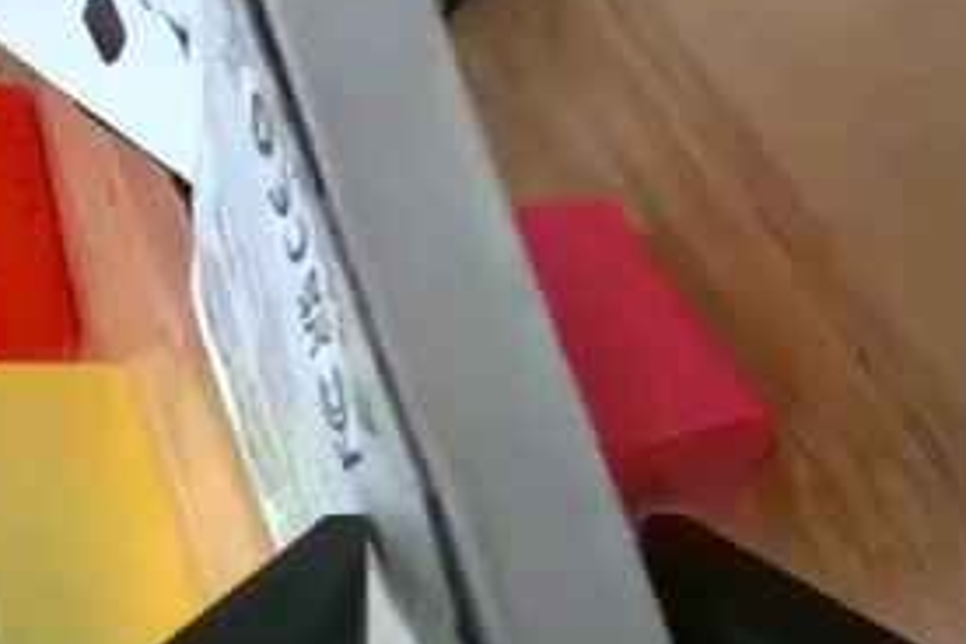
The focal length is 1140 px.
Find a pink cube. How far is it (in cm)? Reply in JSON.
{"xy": [642, 362], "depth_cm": 13.1}
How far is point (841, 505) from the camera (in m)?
0.129
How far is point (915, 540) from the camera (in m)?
0.121
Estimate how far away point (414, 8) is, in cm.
9.1
